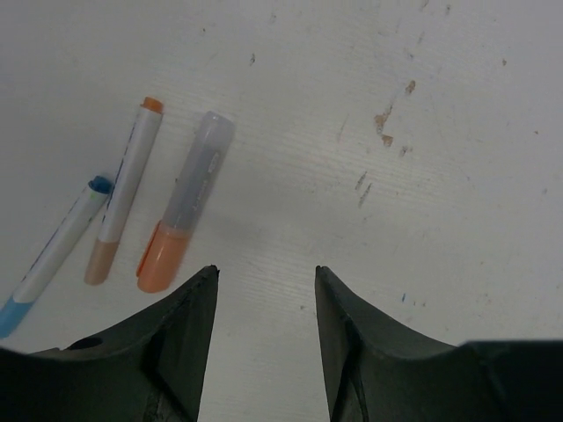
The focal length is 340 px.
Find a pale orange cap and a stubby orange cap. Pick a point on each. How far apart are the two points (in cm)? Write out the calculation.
Pale orange cap: pixel (98, 262), depth ≈ 21.6 cm
Stubby orange cap: pixel (162, 260), depth ≈ 20.9 cm
Gap in the image plane ≈ 4.3 cm
Depth gap = 21.6 - 20.9 = 0.7 cm
Straight-line distance = sqrt(gap in the image plane^2 + depth gap^2) = sqrt(4.3^2 + 0.7^2) = 4.4 cm
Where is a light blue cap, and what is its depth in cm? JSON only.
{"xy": [10, 312], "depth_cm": 21.2}
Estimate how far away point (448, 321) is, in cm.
26.7
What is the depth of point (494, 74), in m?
0.236
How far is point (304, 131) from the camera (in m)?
0.225
